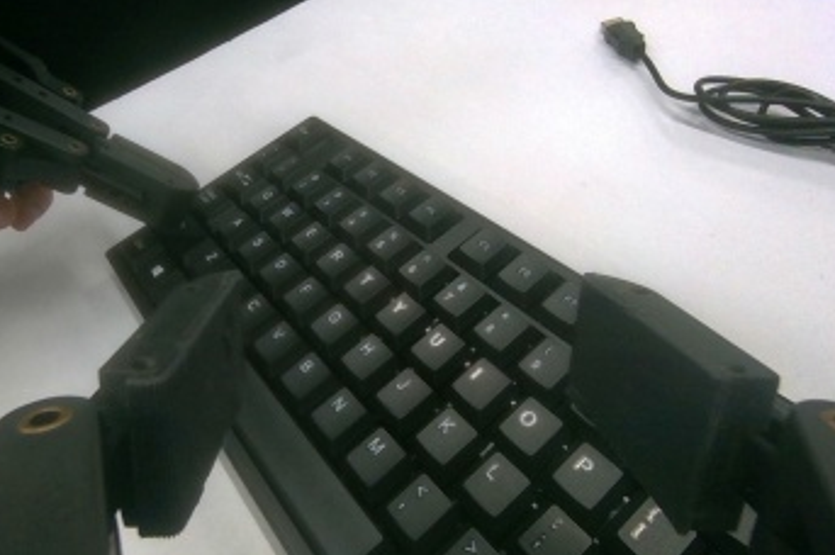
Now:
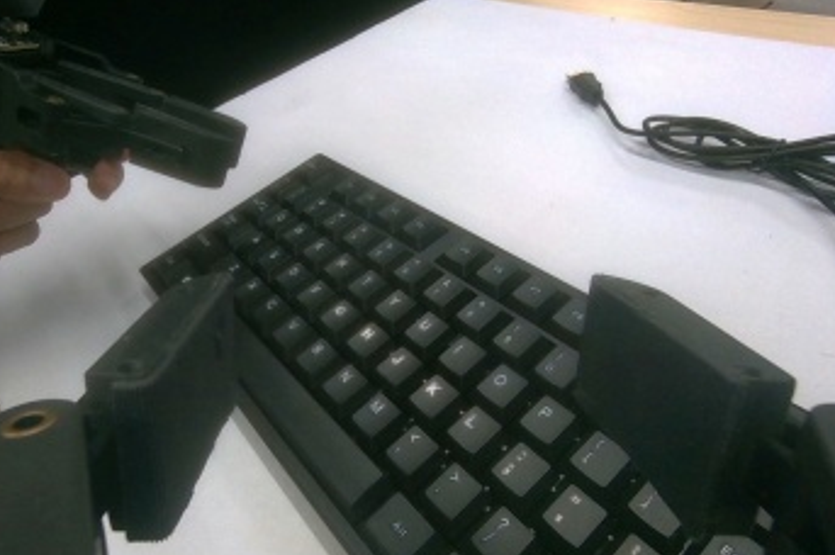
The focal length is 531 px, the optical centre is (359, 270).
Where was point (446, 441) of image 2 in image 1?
[461, 497]
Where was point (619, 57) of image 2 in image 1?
[663, 2]
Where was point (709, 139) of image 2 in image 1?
[776, 108]
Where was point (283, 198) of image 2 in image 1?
[270, 171]
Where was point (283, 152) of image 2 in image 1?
[272, 111]
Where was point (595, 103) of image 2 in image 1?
[635, 59]
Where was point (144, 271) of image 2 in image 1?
[110, 256]
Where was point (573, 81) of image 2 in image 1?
[609, 31]
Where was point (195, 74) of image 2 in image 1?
[175, 16]
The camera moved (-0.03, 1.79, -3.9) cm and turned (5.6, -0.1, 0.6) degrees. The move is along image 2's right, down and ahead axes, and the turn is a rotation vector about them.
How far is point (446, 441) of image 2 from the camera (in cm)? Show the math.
Match in image 1: (461, 497)
Lens distortion: small
With the camera's turn undone = (461, 497) rotated by (-5.6, 0.1, -0.6) degrees = (470, 560)
Shift in y = 560 - 441 = 119 px
Pixels from centre = 560 - 270 = 290 px
Depth = (focal length * move down - pixels from centre * move ahead) / shift = (531 * 1.79 - 290 * (-3.9)) / 119 = (950.49 - (-1131)) / 119 = 2081.49 / 119 = 17.5 cm
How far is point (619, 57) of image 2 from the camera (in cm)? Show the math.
Match in image 1: (663, 2)
Lens distortion: small
With the camera's turn undone = (663, 2) rotated by (-5.6, 0.1, -0.6) degrees = (649, 61)
Shift in x = 649 - 619 = 30 px
Pixels from centre = 649 - 359 = 290 px
Depth = (focal length * move right - pixels from centre * move ahead) / shift = (531 * (-0.03) - 290 * (-3.9)) / 30 = (-15.93 - (-1131)) / 30 = 1115.07 / 30 = 37.2 cm
